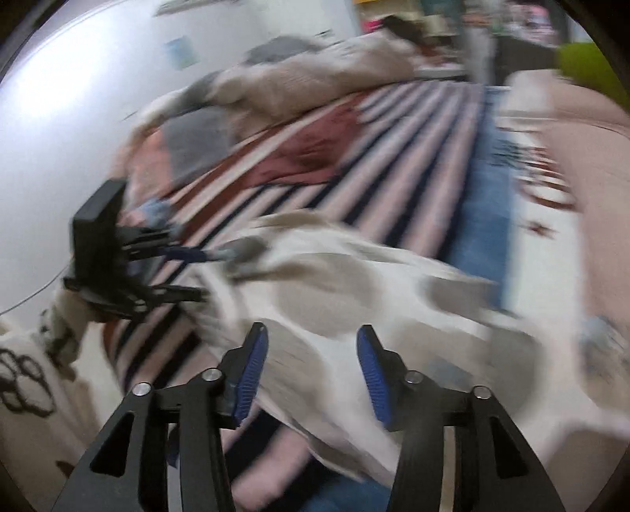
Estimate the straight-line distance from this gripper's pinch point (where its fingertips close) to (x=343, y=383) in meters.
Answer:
0.059

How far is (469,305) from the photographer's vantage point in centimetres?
17.1

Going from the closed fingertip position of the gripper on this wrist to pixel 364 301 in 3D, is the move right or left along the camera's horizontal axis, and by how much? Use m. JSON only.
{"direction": "right", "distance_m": 0.044}

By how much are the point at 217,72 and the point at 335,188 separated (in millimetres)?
652

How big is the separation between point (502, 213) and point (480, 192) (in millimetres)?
50

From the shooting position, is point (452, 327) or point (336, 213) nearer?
point (452, 327)

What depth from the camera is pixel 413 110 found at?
0.514 metres

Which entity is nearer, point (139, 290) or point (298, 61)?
point (139, 290)

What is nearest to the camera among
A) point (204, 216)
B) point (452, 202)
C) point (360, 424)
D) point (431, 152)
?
point (360, 424)

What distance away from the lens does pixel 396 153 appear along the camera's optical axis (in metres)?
0.384

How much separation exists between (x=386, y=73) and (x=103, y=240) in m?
1.029

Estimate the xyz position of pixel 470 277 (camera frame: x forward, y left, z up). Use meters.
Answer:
(0.200, -0.159, -0.010)

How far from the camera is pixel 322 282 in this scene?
0.718 feet

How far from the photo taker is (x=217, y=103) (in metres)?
0.618

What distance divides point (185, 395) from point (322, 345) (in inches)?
5.11

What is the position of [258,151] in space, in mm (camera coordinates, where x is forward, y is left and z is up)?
(591, 136, 314)

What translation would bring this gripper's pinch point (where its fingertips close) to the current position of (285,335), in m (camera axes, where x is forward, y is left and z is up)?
(0.067, 0.021, -0.020)

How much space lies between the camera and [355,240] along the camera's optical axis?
0.830ft

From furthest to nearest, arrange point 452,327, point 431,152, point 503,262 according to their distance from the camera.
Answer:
point 431,152
point 503,262
point 452,327

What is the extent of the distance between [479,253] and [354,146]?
1.117ft

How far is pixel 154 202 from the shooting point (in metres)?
0.409

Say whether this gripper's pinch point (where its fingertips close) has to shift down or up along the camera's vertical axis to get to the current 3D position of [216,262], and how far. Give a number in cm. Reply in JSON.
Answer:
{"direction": "up", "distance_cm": 4.2}

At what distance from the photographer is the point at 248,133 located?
69.6 centimetres

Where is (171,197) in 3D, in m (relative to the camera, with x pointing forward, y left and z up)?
(0.593, 0.396, 0.201)

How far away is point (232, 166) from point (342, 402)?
0.605 meters

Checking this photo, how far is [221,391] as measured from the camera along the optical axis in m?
0.072
